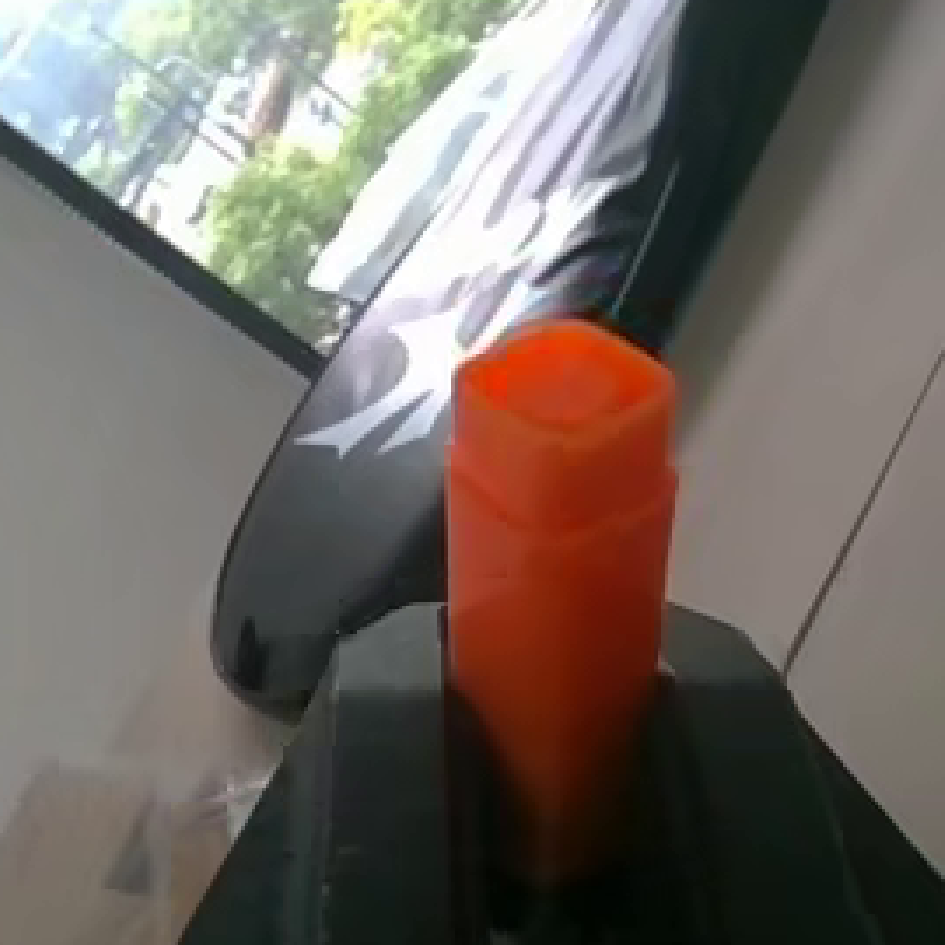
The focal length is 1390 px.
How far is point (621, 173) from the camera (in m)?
0.366
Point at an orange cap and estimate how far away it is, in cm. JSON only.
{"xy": [561, 477], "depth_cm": 6.8}
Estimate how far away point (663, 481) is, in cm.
7.1
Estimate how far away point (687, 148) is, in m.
0.362
